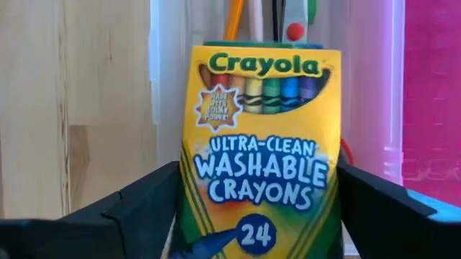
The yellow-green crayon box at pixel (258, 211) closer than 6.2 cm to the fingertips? Yep.
